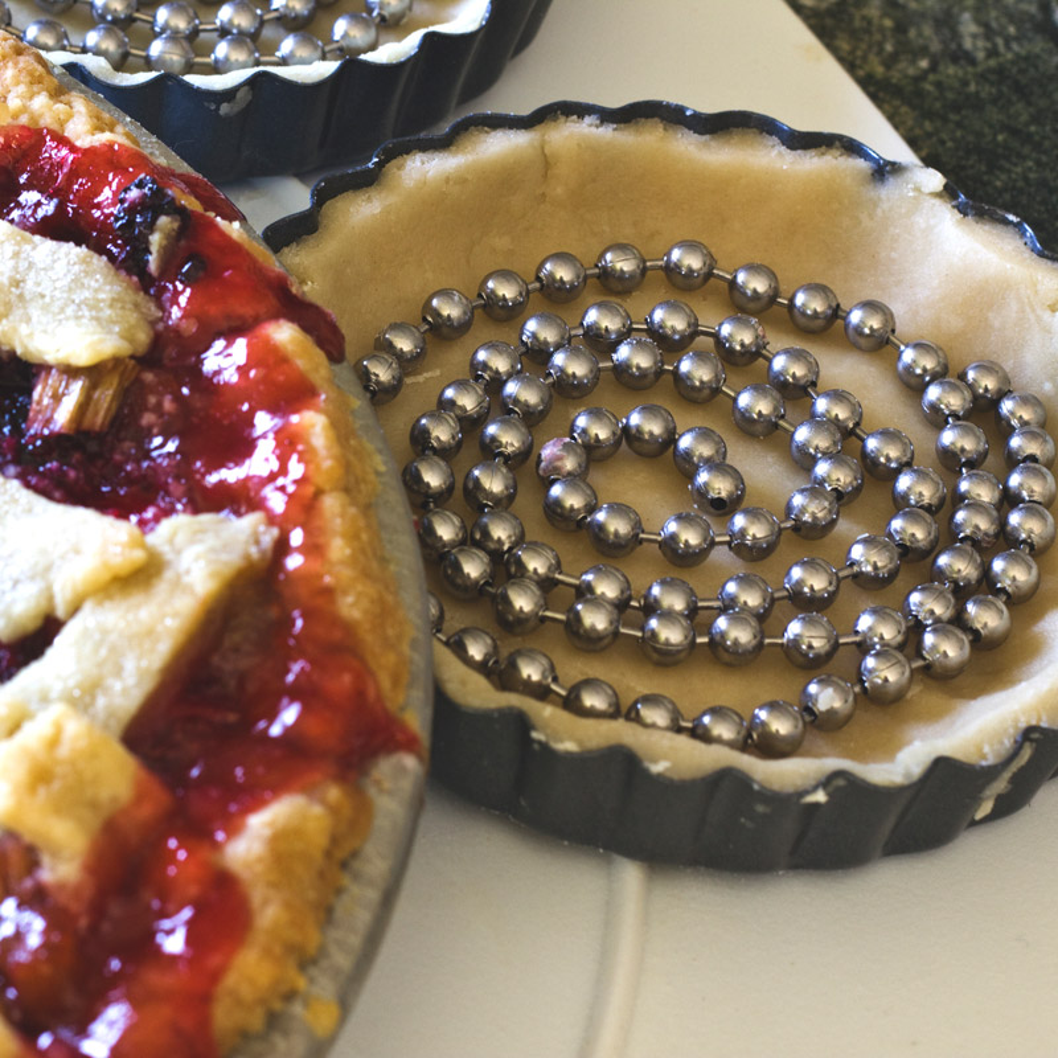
The distance between the camera and the pie weight chain located at 717,489 comes out to 261 mm.
